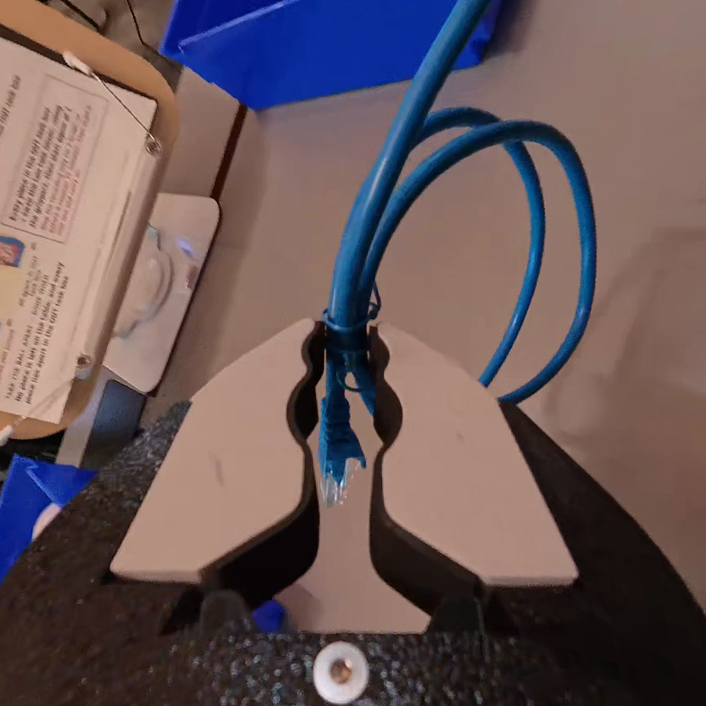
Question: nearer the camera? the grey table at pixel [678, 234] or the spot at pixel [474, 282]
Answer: the grey table at pixel [678, 234]

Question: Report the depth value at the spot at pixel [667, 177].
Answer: 249 mm

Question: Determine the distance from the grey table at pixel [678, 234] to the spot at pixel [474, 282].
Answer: 109 mm

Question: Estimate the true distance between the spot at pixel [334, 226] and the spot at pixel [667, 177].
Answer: 231 mm

